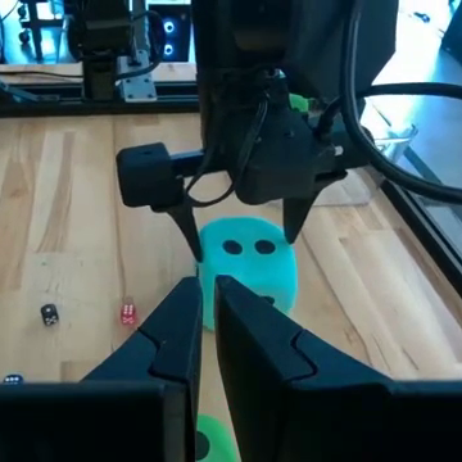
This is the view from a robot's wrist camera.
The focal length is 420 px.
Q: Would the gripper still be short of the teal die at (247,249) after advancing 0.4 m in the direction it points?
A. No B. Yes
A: A
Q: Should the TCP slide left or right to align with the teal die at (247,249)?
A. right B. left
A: A
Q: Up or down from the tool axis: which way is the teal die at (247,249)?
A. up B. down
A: B
